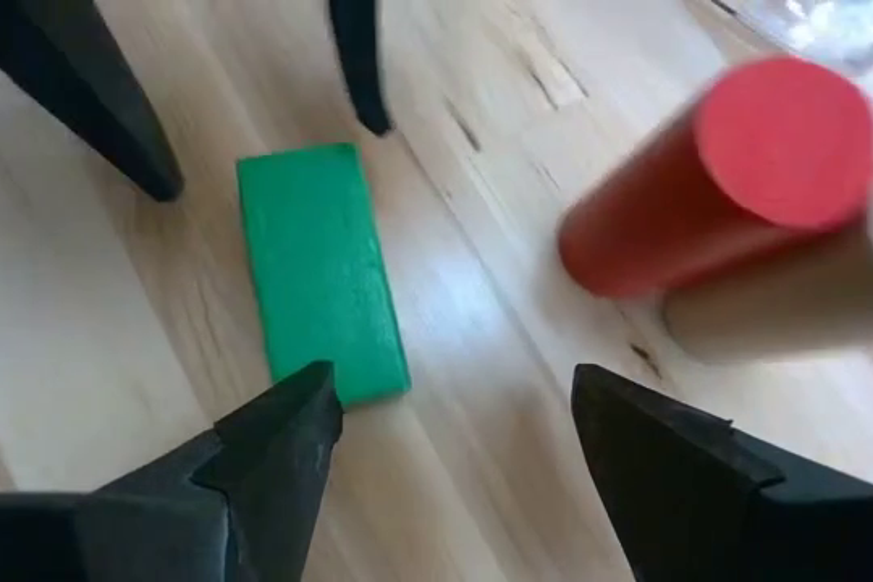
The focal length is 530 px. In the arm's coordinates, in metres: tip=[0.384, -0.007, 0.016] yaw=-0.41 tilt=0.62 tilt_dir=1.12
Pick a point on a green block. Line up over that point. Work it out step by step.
Green block: pixel (312, 241)
Spot straight below the gripper: (451, 389)
Error right in the picture ~ -0.033 m
Error up in the picture ~ 0.033 m
Picture right, in the arm's axes = (cos(yaw), sin(yaw)) = (cos(-0.41), sin(-0.41)) = (0.917, -0.399)
Picture up, in the arm's axes = (-sin(yaw), cos(yaw)) = (0.399, 0.917)
Move = error right * picture right + error up * picture up = -0.033 * (0.917, -0.399) + 0.033 * (0.399, 0.917) = (-0.017, 0.043) m
Target = tip + move = (0.384, -0.007) + (-0.017, 0.043) = (0.367, 0.036) m
Distance to move = sqrt((-0.017)**2 + 0.043**2) = 0.046 m
Lined up before moving (within 0.02 m)? 0.046 >= 0.02, so no
